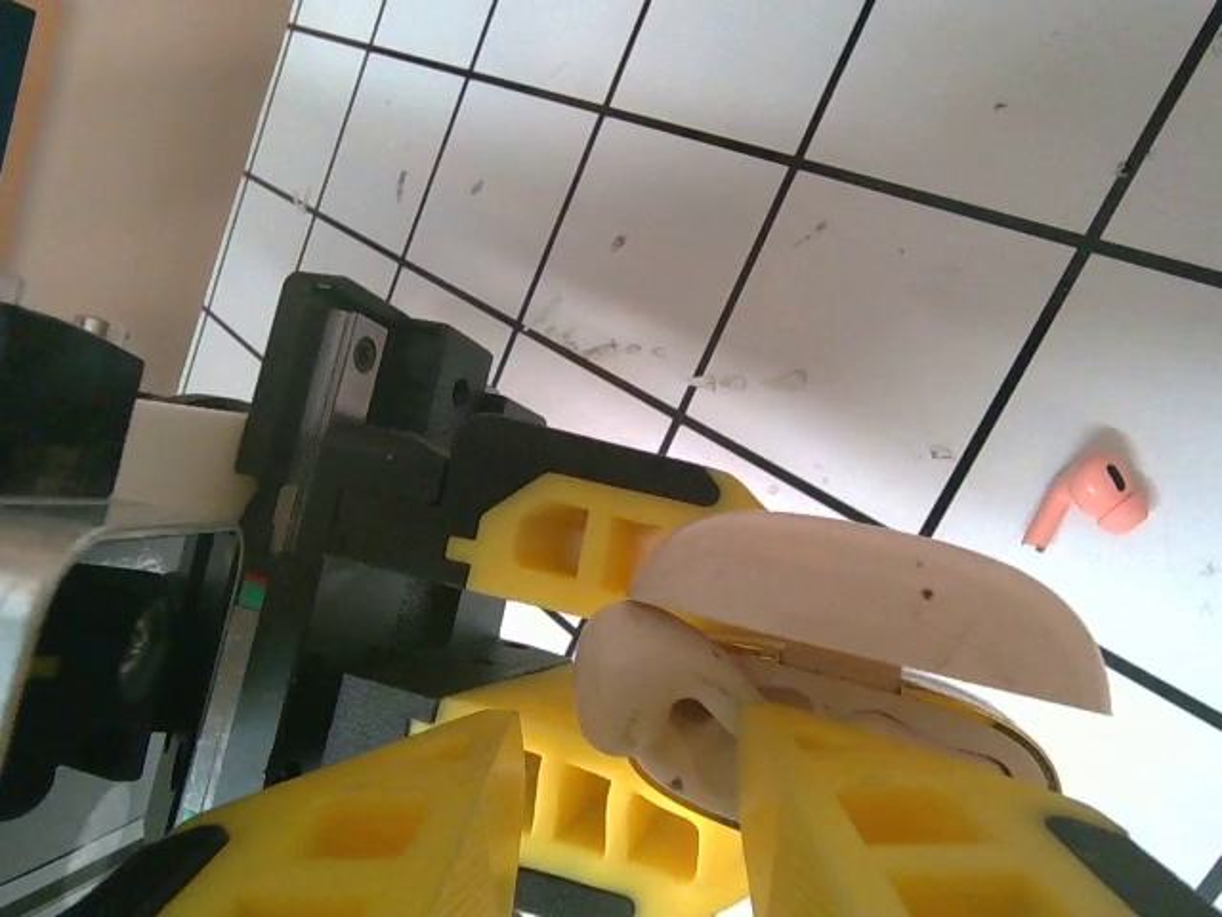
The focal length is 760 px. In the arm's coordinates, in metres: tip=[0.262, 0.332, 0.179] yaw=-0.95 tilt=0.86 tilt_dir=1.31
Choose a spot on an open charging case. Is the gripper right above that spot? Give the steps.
Open charging case: pixel (869, 616)
Going straight down, the gripper lands at: (627, 744)
Error right in the image ≈ 0.030 m
Error up in the image ≈ 0.016 m
Image right, in the arm's axes = (cos(yaw), sin(yaw)) = (cos(-0.95), sin(-0.95)) = (0.582, -0.813)
Image up, in the arm's axes = (-sin(yaw), cos(yaw)) = (0.813, 0.582)
Move = error right × image right + error up × image up = 0.030 × (0.582, -0.813) + 0.016 × (0.813, 0.582) = (0.030, -0.015) m
Goal = tip + move = (0.262, 0.332) + (0.030, -0.015) = (0.292, 0.317) m
Length of the move = √(0.030² + (-0.015)²) = 0.034 m
Lined up (within 0.02 m)? 0.034 ≥ 0.02, so no
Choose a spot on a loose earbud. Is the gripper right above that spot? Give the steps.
Loose earbud: pixel (1089, 501)
Going straight down, the gripper lands at: (627, 744)
Error right in the image ≈ 0.037 m
Error up in the image ≈ 0.040 m
Image right, in the arm's axes = (cos(yaw), sin(yaw)) = (cos(-0.95), sin(-0.95)) = (0.582, -0.813)
Image up, in the arm's axes = (-sin(yaw), cos(yaw)) = (0.813, 0.582)
Move = error right × image right + error up × image up = 0.037 × (0.582, -0.813) + 0.040 × (0.813, 0.582) = (0.054, -0.007) m
Goal = tip + move = (0.262, 0.332) + (0.054, -0.007) = (0.316, 0.325) m
Length of the move = √(0.054² + (-0.007)²) = 0.054 m
Lined up (within 0.02 m)? 0.054 ≥ 0.02, so no
